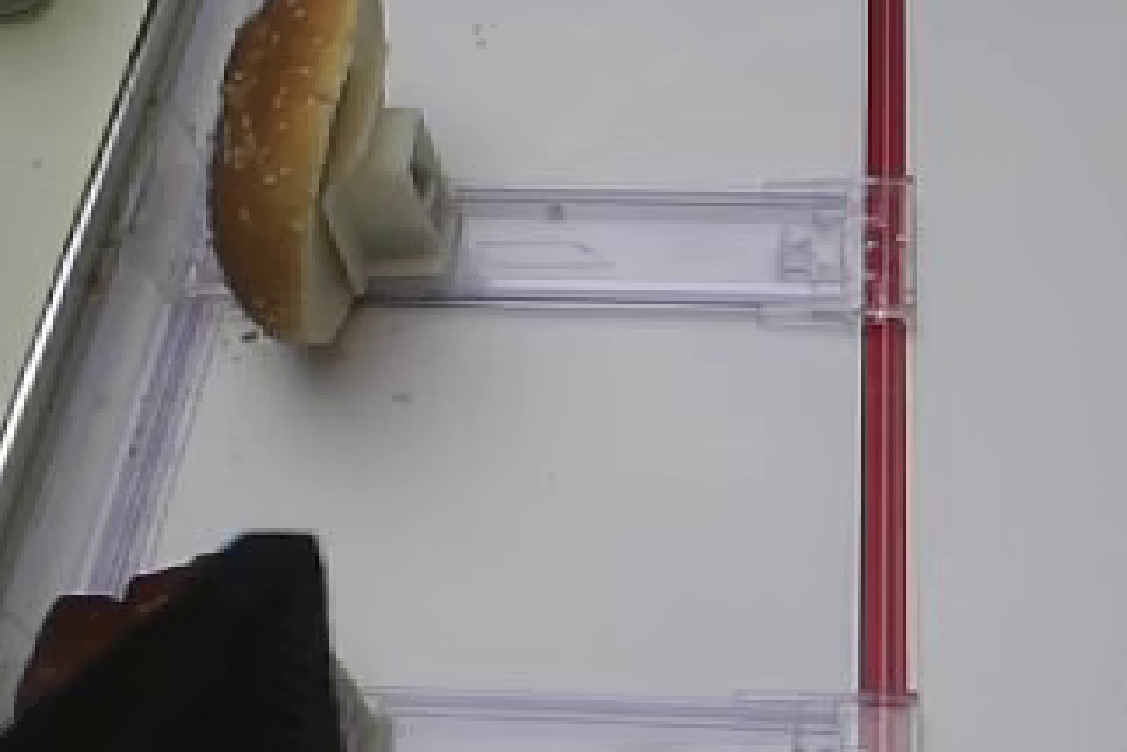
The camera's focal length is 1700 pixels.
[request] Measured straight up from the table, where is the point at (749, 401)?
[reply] 0.00 meters
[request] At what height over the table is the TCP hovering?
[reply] 0.22 meters
